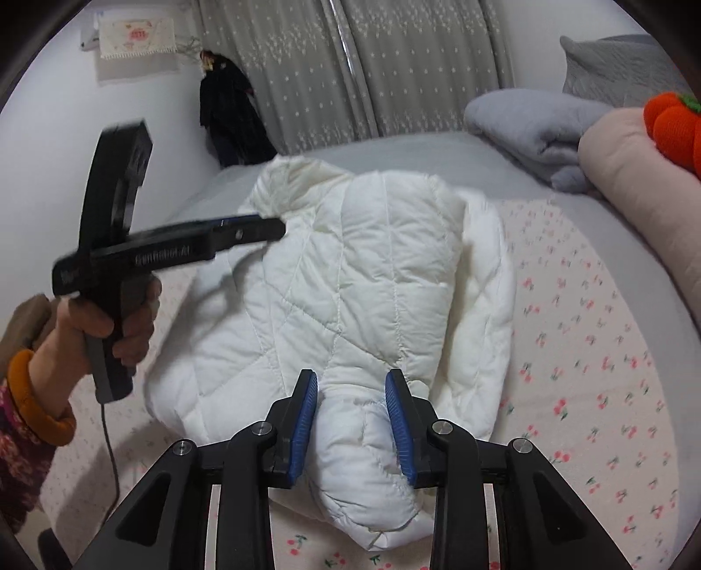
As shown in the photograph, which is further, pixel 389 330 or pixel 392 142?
pixel 392 142

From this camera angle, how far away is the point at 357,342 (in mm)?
132

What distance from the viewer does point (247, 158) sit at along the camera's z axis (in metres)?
2.089

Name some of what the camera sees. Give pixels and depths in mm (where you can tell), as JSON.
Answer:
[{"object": "jacket", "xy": [359, 280]}, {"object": "dark hanging garment", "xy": [228, 115], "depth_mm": 1660}]

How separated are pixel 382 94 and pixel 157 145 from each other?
1.797 meters

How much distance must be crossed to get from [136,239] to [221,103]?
2.344 metres

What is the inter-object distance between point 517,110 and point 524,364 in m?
0.758

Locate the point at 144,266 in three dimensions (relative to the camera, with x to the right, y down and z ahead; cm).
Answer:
(-14.9, -2.9, 15.2)

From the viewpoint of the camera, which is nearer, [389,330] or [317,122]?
[389,330]

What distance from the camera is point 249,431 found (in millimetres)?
73

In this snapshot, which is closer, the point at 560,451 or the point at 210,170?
the point at 560,451

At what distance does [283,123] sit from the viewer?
1995 millimetres

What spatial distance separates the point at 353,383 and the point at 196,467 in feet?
0.267

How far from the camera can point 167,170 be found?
1.471 metres

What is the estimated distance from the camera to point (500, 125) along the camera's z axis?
0.579 meters

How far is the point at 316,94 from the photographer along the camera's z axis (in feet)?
5.809

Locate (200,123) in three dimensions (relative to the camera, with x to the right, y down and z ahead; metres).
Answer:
(-1.295, -1.570, 1.653)

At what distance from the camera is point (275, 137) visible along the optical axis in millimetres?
2104
